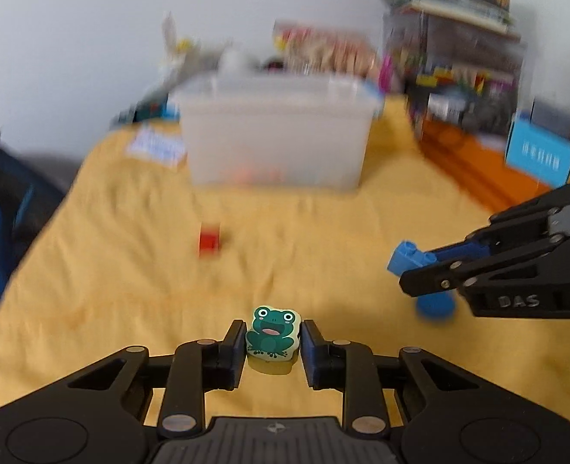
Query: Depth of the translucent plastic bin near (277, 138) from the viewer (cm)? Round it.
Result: The camera is 40 centimetres from the translucent plastic bin near (277, 138).
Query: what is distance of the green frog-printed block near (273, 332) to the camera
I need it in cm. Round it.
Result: Close to 14 centimetres.
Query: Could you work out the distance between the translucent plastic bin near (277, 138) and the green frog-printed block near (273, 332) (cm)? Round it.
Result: Around 31 centimetres, point to point.
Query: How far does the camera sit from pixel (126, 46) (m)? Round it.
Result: Roughly 0.67 metres from the viewpoint.
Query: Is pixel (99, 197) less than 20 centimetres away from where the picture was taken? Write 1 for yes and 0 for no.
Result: 0
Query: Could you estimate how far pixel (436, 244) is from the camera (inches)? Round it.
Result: I'd estimate 14 inches.
